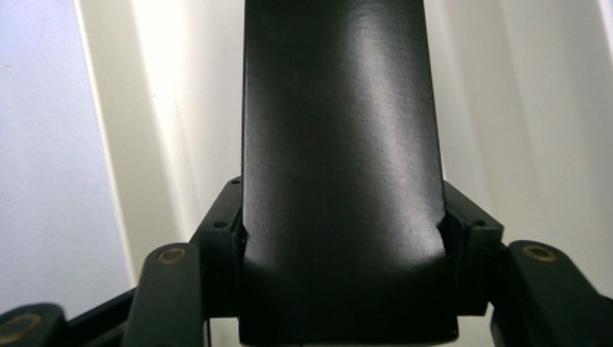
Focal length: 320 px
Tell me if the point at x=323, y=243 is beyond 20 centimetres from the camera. nope
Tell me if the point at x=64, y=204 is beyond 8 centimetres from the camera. yep
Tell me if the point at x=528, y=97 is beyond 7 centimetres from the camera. yep
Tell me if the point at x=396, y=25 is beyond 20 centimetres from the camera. nope
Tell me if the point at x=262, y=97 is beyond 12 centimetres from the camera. nope
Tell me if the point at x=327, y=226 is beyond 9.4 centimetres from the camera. nope
